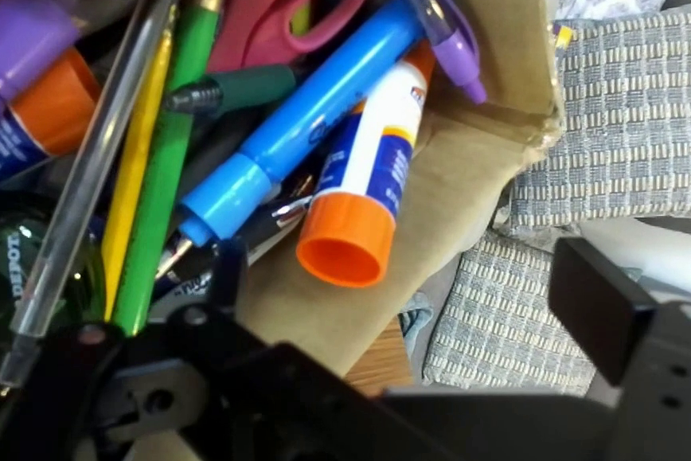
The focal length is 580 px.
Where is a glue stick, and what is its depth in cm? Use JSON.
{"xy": [349, 228], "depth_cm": 15.9}
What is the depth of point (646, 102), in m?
1.25
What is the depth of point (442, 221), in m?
0.19
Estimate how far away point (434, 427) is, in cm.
8.7
